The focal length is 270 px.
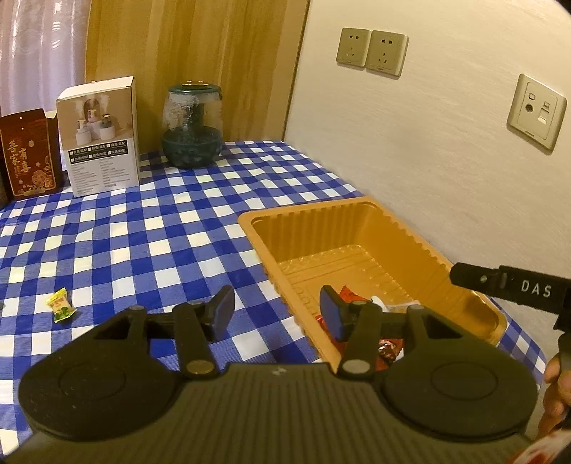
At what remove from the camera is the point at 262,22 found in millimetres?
489

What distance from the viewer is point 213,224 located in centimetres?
37.8

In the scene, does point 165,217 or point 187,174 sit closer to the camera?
point 165,217

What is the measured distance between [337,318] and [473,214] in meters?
0.376

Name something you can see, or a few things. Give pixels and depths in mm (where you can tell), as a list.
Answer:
- white product box (101,138): 348 mm
- dark red box (28,157)
- green glass jar (192,132)
- orange plastic tray (304,210): 321 mm
- red packet (352,295)

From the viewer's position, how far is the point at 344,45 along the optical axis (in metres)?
0.465

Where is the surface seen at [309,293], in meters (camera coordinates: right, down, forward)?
(0.036, 0.079, 0.298)

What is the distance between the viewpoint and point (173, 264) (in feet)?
0.994

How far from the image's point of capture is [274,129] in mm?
697

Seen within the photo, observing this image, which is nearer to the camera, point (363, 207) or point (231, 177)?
point (363, 207)

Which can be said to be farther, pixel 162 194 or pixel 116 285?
pixel 162 194

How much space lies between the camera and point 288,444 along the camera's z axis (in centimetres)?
3.7

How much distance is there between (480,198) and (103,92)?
0.605 metres

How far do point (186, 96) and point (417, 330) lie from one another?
48.2 centimetres

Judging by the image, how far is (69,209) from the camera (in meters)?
0.344

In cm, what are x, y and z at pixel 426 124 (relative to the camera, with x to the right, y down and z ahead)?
(25.3, -17.1, 37.7)

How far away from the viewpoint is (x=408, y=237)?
0.321 m

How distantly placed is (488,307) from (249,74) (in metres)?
0.645
